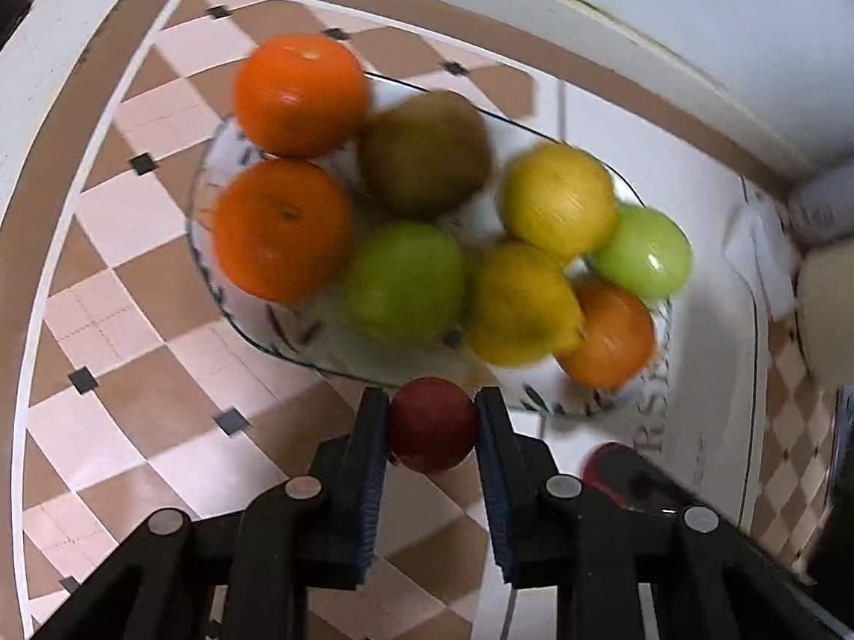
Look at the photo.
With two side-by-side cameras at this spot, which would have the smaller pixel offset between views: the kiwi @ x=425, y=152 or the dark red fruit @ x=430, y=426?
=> The kiwi
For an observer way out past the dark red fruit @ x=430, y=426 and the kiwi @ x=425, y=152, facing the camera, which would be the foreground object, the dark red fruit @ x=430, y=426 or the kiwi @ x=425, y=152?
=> The kiwi
